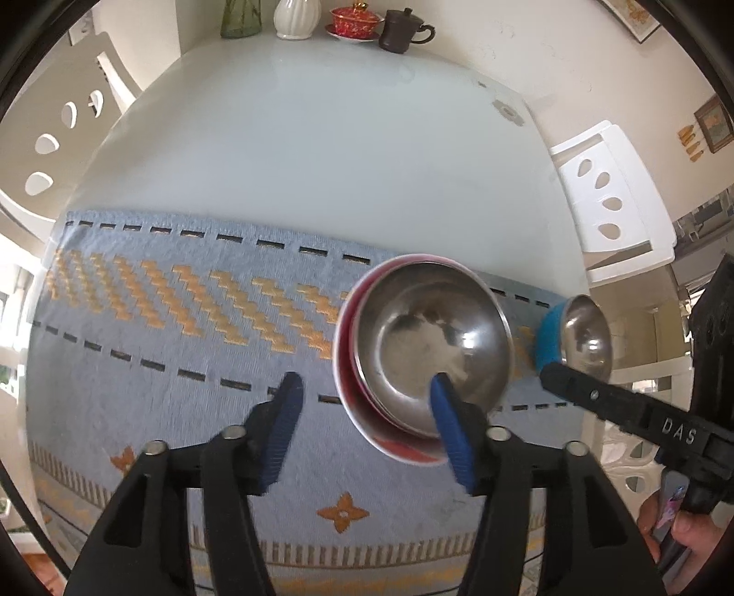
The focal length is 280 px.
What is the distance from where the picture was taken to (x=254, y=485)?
61 millimetres

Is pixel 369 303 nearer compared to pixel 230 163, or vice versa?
pixel 369 303

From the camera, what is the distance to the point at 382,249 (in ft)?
0.837

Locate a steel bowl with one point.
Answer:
[431, 339]

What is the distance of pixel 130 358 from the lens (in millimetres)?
176

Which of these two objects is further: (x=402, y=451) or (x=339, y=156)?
(x=339, y=156)

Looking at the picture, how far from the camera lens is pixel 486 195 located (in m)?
0.321

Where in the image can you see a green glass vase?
(239, 18)

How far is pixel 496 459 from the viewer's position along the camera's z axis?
65 millimetres

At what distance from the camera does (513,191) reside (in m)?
0.341

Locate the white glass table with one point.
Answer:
(344, 137)

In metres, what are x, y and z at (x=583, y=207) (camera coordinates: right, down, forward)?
(0.445, -0.203, 0.415)

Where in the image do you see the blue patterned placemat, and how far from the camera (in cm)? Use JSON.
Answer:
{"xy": [183, 348], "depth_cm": 19.2}

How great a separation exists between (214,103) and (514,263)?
0.439 m

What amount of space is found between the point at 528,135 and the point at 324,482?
64.6cm

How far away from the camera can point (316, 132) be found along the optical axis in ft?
0.924

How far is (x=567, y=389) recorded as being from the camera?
0.488 feet

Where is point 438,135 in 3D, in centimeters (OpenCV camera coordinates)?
(10.6, -24.2, 33.2)

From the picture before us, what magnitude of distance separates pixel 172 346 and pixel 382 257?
0.653 ft

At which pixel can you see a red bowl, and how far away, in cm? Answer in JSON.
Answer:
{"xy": [348, 366], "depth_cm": 15.7}

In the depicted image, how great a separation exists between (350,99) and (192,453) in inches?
16.40

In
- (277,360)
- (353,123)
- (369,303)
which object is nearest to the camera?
(369,303)
